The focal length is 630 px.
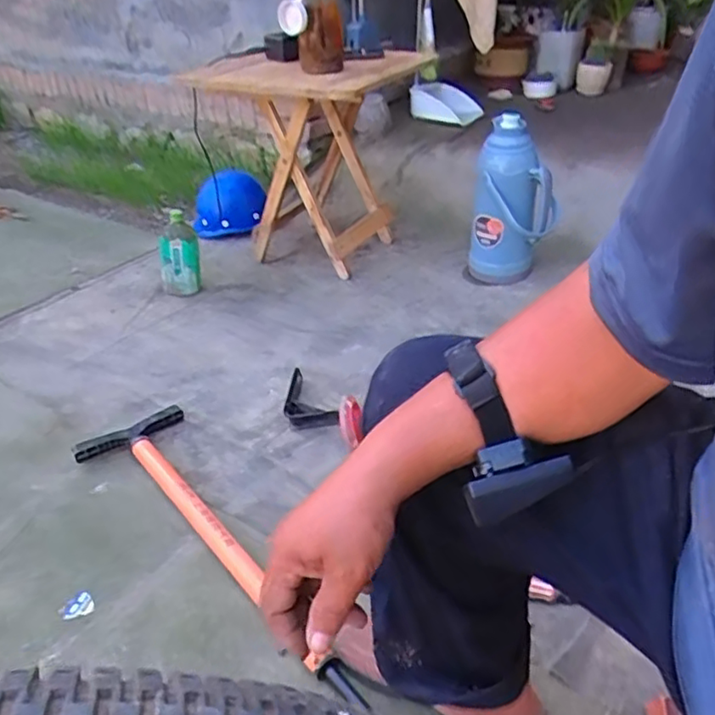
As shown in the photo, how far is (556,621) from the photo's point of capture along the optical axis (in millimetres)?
830

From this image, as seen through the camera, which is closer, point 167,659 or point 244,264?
point 167,659

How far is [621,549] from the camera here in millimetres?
416

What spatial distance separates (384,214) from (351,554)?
1.433 metres

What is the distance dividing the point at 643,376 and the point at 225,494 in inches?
30.25

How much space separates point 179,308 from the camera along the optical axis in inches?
59.63

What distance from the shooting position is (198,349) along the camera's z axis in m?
1.375

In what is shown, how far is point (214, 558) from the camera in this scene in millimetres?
948

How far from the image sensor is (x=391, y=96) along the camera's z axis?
2147 millimetres

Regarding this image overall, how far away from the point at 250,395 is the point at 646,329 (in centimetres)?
98.3

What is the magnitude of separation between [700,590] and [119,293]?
5.136ft

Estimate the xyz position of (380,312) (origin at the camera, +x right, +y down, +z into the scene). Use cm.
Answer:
(5.5, -10.6, 148.1)

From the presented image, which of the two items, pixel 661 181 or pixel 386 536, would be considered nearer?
pixel 661 181

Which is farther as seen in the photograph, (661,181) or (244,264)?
(244,264)

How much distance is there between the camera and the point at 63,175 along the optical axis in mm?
2257

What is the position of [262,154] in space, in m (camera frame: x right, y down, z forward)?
(-0.323, -0.690, 2.154)

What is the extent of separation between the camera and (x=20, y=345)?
1441mm

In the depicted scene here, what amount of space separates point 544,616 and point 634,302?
613 millimetres

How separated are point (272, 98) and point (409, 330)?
57.7 cm

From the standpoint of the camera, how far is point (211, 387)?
1.274 metres

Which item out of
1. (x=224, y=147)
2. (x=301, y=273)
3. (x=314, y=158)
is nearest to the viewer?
(x=301, y=273)

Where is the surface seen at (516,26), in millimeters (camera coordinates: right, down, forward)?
(639, -1327, 2538)

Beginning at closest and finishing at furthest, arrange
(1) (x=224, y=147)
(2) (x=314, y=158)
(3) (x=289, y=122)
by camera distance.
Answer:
(3) (x=289, y=122)
(2) (x=314, y=158)
(1) (x=224, y=147)
